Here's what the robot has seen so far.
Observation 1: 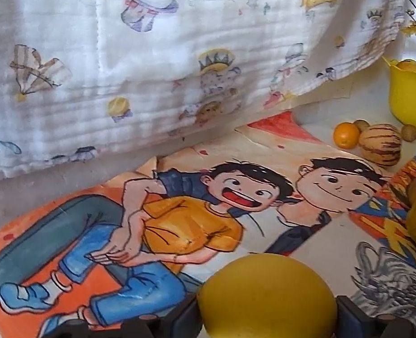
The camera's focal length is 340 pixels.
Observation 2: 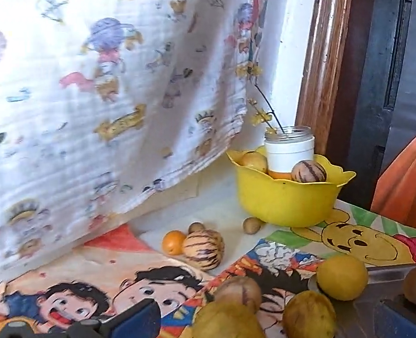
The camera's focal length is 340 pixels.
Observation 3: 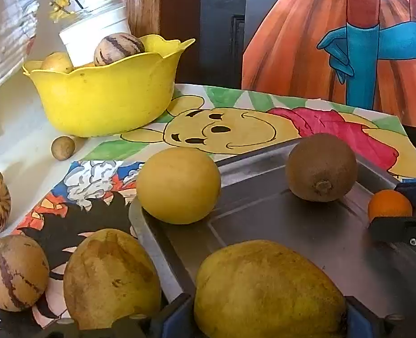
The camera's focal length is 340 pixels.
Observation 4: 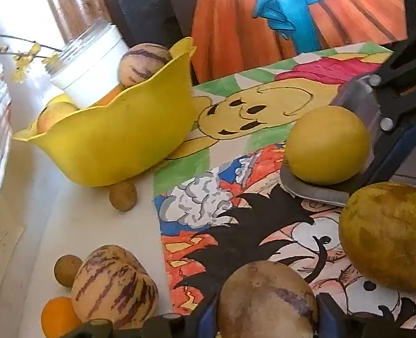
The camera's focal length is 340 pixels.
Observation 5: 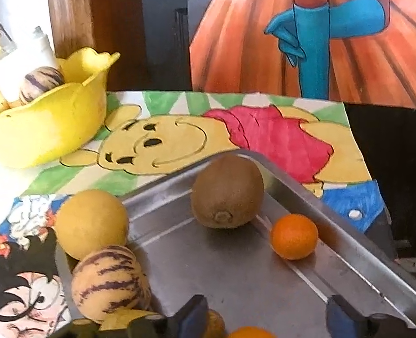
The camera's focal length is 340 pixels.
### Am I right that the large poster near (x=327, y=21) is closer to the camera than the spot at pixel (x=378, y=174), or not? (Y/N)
Y.

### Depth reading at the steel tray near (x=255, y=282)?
Approximately 8.6 inches.

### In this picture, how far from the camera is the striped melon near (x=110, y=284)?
Approximately 7.0 inches.

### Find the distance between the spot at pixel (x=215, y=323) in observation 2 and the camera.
Approximately 9.7 inches.

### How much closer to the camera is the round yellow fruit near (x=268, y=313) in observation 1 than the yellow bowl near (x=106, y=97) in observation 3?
8.9 inches.

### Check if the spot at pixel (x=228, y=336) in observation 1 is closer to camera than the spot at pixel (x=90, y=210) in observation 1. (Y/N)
Y.

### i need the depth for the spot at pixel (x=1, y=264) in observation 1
Approximately 7.4 inches.

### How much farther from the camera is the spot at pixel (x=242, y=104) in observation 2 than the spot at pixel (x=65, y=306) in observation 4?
15.3 inches.

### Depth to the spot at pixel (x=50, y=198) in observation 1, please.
Approximately 9.6 inches.

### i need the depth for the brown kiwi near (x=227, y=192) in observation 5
Approximately 9.4 inches.

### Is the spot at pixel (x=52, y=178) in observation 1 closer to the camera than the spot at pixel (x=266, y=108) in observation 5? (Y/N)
Y.

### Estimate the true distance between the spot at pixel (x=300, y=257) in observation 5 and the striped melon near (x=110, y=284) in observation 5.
Approximately 5.1 inches.

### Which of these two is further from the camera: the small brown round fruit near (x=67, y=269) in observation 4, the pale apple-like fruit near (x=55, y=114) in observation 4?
The pale apple-like fruit.

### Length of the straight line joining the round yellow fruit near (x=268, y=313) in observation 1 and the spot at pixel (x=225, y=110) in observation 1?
Approximately 8.0 inches.

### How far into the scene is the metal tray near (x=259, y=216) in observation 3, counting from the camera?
Approximately 9.8 inches.

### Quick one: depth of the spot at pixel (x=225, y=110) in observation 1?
Approximately 11.4 inches.

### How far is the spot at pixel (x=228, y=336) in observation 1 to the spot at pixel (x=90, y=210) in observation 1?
Approximately 6.2 inches.

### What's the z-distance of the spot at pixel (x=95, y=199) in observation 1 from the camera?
Approximately 10.0 inches.

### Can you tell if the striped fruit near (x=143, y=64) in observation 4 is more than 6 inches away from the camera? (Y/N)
Y.

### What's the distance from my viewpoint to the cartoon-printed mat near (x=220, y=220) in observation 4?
Approximately 9.7 inches.

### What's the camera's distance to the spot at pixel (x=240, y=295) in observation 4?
Approximately 5.2 inches.

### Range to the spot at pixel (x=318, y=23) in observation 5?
Approximately 24.5 inches.

